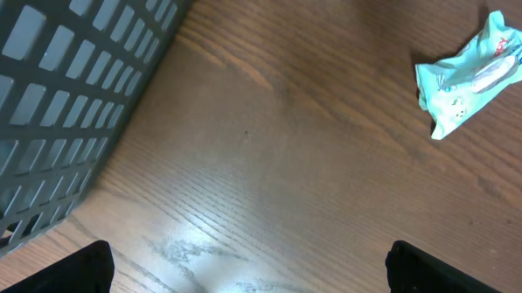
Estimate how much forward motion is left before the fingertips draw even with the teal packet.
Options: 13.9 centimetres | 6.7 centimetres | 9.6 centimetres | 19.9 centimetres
19.9 centimetres
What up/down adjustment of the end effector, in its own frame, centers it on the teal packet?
1.9 centimetres up
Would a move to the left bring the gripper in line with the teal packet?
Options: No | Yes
No
